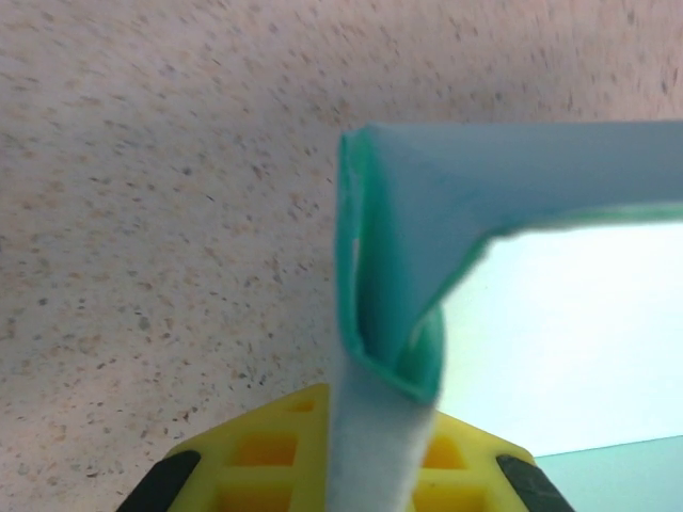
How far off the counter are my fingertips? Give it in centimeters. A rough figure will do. 7
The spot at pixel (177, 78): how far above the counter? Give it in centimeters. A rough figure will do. 0
